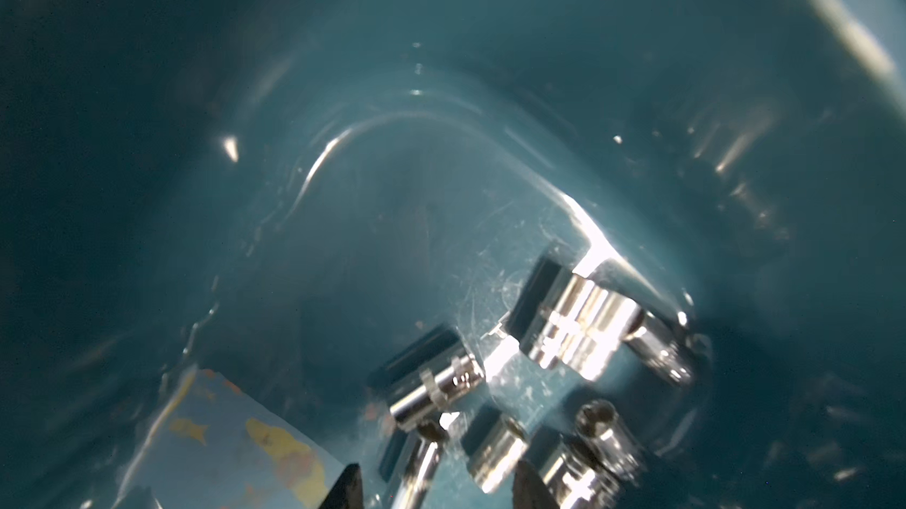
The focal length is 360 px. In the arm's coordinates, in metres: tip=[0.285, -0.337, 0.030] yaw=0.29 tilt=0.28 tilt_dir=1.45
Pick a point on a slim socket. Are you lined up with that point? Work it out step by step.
Slim socket: pixel (416, 472)
Going straight down, the gripper lands at: (435, 417)
Error right in the picture ≈ -0.006 m
Error up in the picture ≈ -0.019 m
Picture right, in the arm's axes = (cos(yaw), sin(yaw)) = (cos(0.29), sin(0.29)) = (0.958, 0.286)
Picture up, in the arm's axes = (-sin(yaw), cos(yaw)) = (-0.286, 0.958)
Move = error right × picture right + error up × picture up = -0.006 × (0.958, 0.286) + (-0.019) × (-0.286, 0.958) = (0.000, -0.020) m
Goal = tip + move = (0.285, -0.337) + (0.000, -0.020) = (0.285, -0.357) m
Distance to move = √(0.000² + (-0.020)²) = 0.02000 m
Lined up (within 0.02 m)? 0.02000 ≥ 0.02, so no
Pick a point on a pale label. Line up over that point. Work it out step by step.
Pale label: pixel (242, 449)
Going straight down, the gripper lands at: (435, 417)
Error right in the picture ≈ -0.056 m
Error up in the picture ≈ -0.006 m
Picture right, in the arm's axes = (cos(yaw), sin(yaw)) = (cos(0.29), sin(0.29)) = (0.958, 0.286)
Picture up, in the arm's axes = (-sin(yaw), cos(yaw)) = (-0.286, 0.958)
Move = error right × picture right + error up × picture up = -0.056 × (0.958, 0.286) + (-0.006) × (-0.286, 0.958) = (-0.052, -0.022) m
Goal = tip + move = (0.285, -0.337) + (-0.052, -0.022) = (0.233, -0.359) m
Distance to move = √((-0.052)² + (-0.022)²) = 0.056 m
Lined up before moving (within 0.02 m)? 0.056 ≥ 0.02, so no
